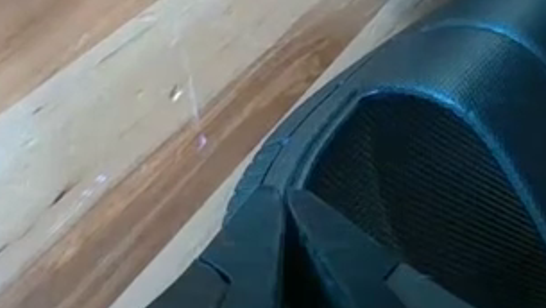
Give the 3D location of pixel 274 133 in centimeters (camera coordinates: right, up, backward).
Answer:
(0.0, 0.5, -14.9)

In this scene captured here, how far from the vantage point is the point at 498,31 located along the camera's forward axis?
0.128 meters

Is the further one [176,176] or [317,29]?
[317,29]

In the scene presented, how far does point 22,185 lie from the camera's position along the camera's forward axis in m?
0.111

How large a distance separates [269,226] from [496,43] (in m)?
0.071

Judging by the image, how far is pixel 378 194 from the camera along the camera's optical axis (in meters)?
0.128

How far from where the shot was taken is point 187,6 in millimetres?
142

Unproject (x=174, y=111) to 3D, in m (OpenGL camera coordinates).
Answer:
(-0.023, 0.010, -0.136)

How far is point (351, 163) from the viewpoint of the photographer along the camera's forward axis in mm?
124

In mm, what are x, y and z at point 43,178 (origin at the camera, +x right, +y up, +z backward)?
(-46, -5, -114)

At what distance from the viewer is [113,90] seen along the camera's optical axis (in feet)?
0.414

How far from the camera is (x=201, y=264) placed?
0.244ft

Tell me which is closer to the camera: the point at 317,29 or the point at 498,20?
the point at 498,20

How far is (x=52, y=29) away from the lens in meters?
0.119

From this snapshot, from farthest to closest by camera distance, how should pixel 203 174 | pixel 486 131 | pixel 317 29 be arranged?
pixel 317 29 > pixel 203 174 > pixel 486 131

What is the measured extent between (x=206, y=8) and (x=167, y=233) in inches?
2.28

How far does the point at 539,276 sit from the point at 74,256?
9.5cm

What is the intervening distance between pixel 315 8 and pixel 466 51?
6.0cm

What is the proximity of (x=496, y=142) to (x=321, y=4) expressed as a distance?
0.078 metres

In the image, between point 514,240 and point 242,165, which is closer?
point 514,240

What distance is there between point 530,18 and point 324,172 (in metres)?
0.060

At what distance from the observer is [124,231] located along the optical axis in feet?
0.404

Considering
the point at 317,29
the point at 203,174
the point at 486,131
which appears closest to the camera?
the point at 486,131
